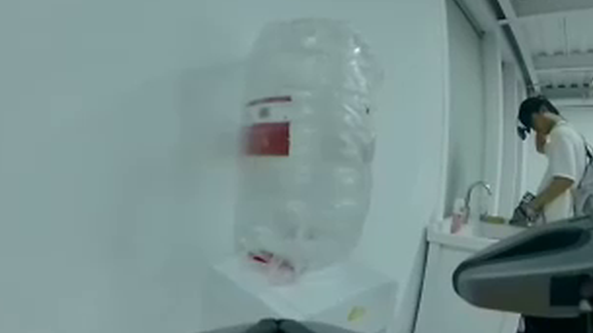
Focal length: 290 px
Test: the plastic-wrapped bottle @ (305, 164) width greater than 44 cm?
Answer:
No
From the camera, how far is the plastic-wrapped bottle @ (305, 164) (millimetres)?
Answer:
It's 478 mm away.
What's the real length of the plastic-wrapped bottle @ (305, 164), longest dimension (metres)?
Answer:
Maybe 0.465 m.
